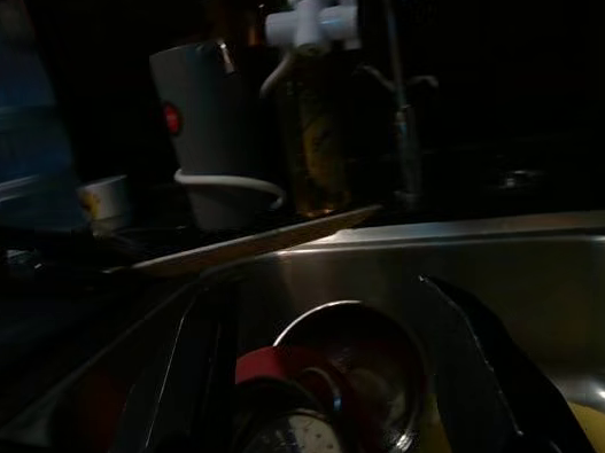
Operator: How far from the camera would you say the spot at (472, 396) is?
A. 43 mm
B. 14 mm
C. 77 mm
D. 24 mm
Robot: C.
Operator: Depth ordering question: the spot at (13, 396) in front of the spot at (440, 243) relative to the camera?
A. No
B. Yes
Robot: B.
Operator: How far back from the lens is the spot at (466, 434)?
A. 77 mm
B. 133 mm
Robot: A.
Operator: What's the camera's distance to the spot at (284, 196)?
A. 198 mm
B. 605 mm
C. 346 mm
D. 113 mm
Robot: B.
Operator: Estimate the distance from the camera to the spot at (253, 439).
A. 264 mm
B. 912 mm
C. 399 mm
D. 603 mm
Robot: C.
